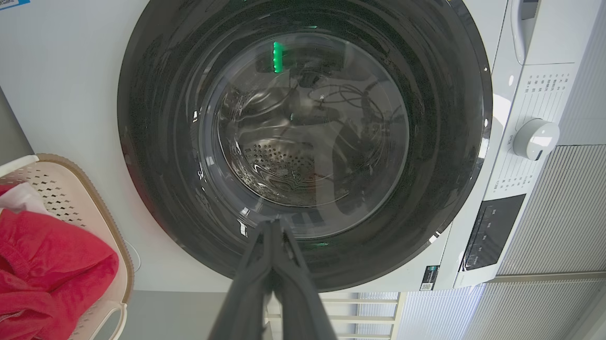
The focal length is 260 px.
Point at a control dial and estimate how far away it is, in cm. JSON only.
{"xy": [537, 137], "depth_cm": 31.0}
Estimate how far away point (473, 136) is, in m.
0.289
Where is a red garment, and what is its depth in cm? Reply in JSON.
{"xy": [11, 276], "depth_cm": 26.9}
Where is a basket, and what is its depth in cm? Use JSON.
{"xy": [72, 199], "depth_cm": 38.2}
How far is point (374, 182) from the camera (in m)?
0.369
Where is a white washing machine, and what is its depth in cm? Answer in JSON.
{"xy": [395, 124], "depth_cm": 32.9}
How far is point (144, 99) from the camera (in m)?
0.304
